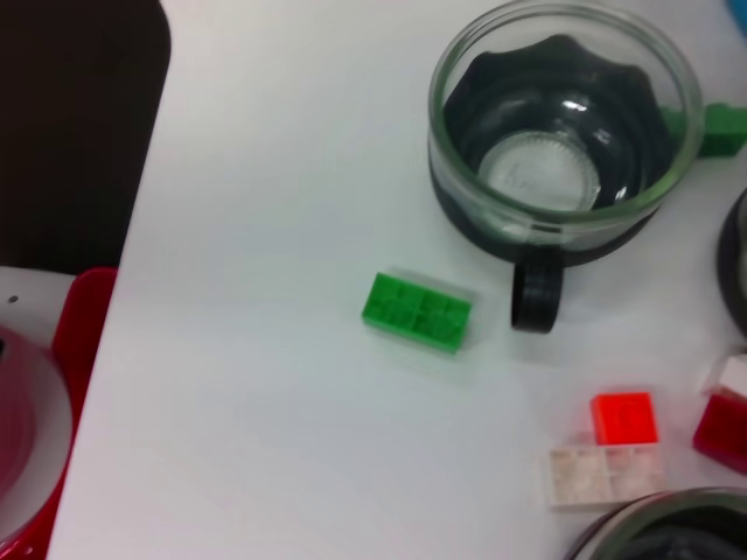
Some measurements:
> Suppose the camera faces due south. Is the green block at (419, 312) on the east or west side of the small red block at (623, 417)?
east
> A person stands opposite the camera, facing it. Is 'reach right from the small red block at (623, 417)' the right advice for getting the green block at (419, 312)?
yes
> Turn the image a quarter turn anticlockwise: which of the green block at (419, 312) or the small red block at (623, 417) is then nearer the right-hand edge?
the small red block
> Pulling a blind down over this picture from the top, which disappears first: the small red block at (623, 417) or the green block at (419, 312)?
the green block
